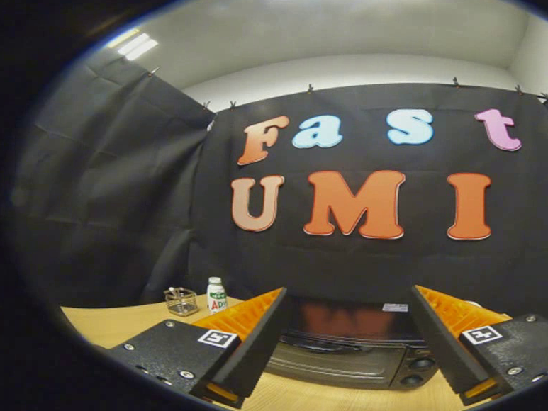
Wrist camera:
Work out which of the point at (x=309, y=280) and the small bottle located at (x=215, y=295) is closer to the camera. The small bottle located at (x=215, y=295).
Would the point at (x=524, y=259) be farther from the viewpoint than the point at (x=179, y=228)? No.
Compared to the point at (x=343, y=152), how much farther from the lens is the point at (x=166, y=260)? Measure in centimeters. 30.3 centimetres.
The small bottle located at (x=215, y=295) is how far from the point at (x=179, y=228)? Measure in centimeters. 75.0 centimetres.
